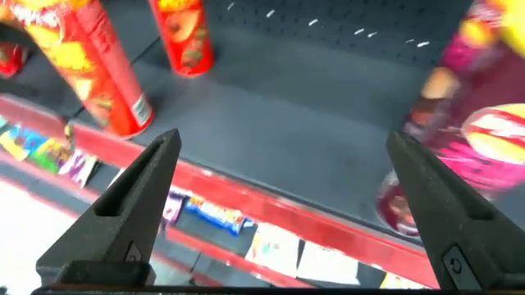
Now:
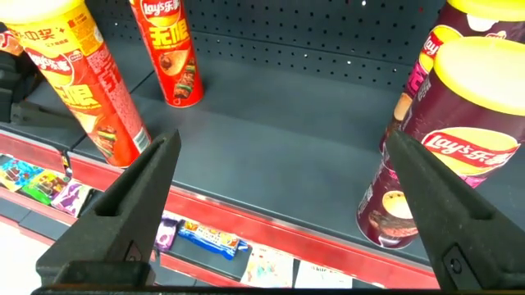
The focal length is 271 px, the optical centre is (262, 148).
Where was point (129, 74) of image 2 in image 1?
[134, 40]
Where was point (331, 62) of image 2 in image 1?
[353, 33]
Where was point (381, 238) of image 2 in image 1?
[401, 225]
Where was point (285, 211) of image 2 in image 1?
[293, 191]
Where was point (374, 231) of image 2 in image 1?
[395, 217]
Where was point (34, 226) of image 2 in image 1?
[44, 193]
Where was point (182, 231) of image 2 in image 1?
[188, 206]
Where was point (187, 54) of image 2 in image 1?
[197, 17]
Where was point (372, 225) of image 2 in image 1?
[393, 211]
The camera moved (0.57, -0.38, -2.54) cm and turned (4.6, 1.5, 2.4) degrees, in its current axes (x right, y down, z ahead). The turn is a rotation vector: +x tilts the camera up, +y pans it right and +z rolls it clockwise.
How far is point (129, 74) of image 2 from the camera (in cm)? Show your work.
Match in image 1: (134, 40)
Lens distortion: small
Without the rotation = (134, 40) rotated by (-4.6, -1.5, -2.4) degrees = (125, 69)
Parallax in y = 69 - 74 = -5 px, too small to triangulate
Depth ≈ 51.8 cm
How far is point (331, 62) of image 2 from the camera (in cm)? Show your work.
Match in image 1: (353, 33)
Lens distortion: small
Without the rotation = (353, 33) rotated by (-4.6, -1.5, -2.4) degrees = (338, 55)
Parallax in x = 338 - 331 = 7 px, too small to triangulate
Depth ≈ 47.3 cm
